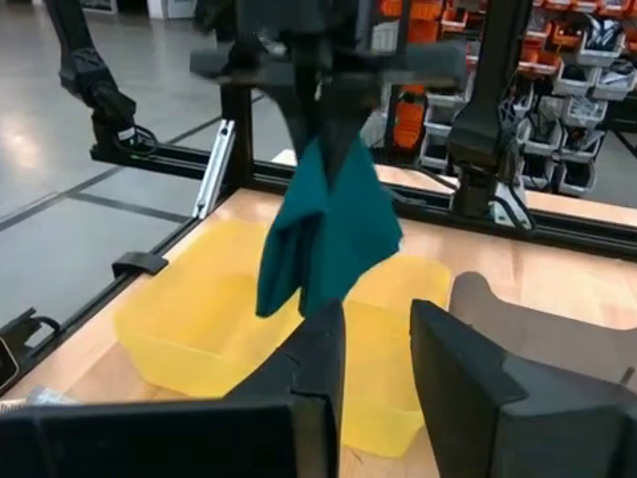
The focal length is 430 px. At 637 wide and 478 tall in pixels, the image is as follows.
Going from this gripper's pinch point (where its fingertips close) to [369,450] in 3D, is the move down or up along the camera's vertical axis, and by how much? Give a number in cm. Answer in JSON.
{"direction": "down", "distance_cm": 13.8}

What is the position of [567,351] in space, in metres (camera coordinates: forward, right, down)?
(0.382, 0.231, 0.104)

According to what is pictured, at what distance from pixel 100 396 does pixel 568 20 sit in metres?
2.227

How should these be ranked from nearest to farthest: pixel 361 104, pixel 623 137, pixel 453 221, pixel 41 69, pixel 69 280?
pixel 361 104, pixel 453 221, pixel 69 280, pixel 623 137, pixel 41 69

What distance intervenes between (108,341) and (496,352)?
1.347 feet

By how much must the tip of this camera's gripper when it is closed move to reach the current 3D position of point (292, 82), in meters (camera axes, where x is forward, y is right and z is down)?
(0.157, -0.032, -0.116)

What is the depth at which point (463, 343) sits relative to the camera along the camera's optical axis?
76 mm

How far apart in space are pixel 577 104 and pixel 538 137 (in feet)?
0.858

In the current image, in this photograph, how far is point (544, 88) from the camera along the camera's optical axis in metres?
2.007

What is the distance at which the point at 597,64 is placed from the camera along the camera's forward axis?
5.845 feet

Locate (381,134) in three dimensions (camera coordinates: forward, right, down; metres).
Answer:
(2.737, 0.408, -0.668)

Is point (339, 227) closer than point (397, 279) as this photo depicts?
Yes

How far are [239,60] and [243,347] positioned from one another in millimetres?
250

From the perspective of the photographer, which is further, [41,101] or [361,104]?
[41,101]

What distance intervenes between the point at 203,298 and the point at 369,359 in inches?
7.09

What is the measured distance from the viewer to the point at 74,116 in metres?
3.359

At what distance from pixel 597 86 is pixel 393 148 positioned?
114.5cm

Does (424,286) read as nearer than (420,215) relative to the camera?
Yes

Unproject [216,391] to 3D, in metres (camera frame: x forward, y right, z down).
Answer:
(0.339, -0.079, 0.120)

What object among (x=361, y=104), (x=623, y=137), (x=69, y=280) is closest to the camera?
(x=361, y=104)

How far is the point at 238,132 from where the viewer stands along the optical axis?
0.635m

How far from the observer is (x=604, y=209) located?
66.2 centimetres

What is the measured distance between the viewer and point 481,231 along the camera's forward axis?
60.1 centimetres

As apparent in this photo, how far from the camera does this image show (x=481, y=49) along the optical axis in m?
0.488

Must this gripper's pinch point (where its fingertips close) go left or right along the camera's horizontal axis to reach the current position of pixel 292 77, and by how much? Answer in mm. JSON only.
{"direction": "left", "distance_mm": 32}

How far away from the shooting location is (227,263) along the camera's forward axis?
1.569ft

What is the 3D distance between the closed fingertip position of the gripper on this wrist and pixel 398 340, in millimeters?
324
